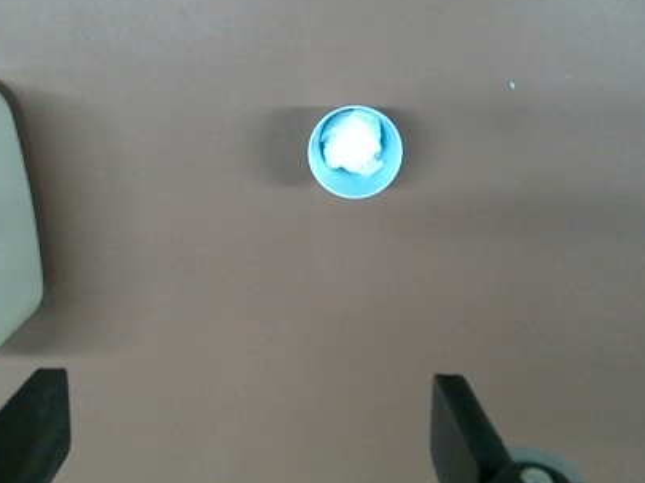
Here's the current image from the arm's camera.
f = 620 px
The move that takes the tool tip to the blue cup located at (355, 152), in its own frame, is 6.8 cm right, 4.8 cm up and 39.1 cm forward.
